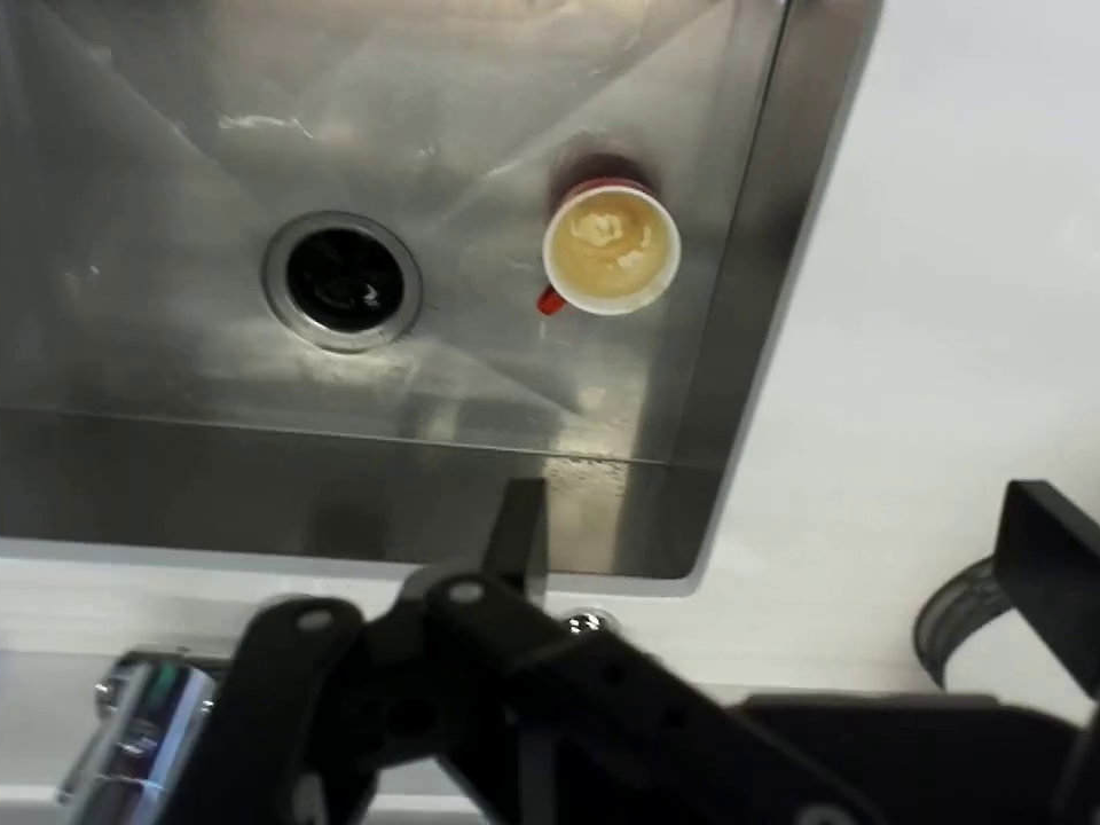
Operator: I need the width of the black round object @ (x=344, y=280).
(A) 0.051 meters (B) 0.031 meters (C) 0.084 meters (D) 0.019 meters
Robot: C
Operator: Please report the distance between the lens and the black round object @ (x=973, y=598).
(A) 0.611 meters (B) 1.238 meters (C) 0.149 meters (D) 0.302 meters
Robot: A
